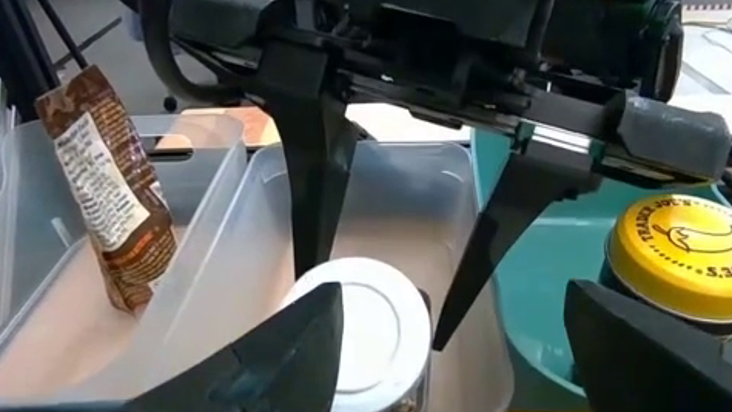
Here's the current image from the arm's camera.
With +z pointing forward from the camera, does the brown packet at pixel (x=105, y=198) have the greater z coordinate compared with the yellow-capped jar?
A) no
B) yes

B

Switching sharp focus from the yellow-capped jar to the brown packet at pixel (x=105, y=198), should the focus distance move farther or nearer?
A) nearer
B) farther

B

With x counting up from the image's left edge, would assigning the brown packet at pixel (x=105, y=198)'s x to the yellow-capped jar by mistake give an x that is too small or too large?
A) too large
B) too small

B

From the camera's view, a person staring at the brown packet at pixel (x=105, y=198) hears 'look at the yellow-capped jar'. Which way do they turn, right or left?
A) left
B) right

B

